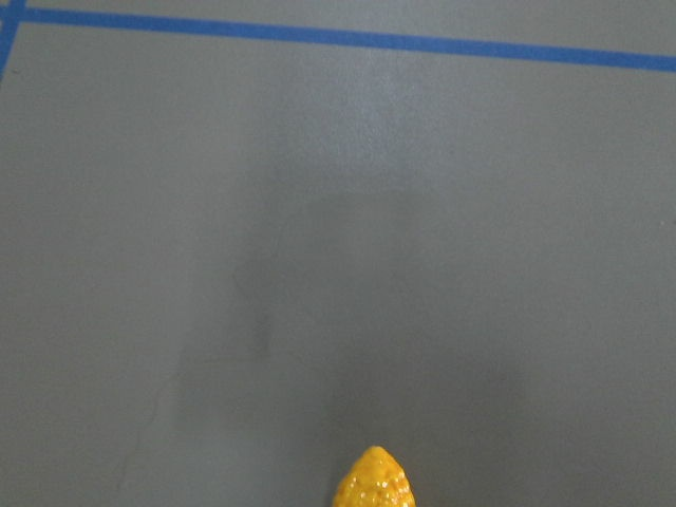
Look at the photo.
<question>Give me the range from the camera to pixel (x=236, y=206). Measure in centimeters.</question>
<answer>25.5 centimeters</answer>
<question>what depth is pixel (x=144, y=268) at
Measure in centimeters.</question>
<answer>24.8 centimeters</answer>
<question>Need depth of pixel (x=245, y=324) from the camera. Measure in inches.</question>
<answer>9.5 inches</answer>
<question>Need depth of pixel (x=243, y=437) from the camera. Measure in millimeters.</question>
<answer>229 millimeters</answer>
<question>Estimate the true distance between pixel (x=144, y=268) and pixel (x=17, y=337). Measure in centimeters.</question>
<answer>7.0 centimeters</answer>
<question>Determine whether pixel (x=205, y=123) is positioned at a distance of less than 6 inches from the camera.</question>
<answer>nope</answer>
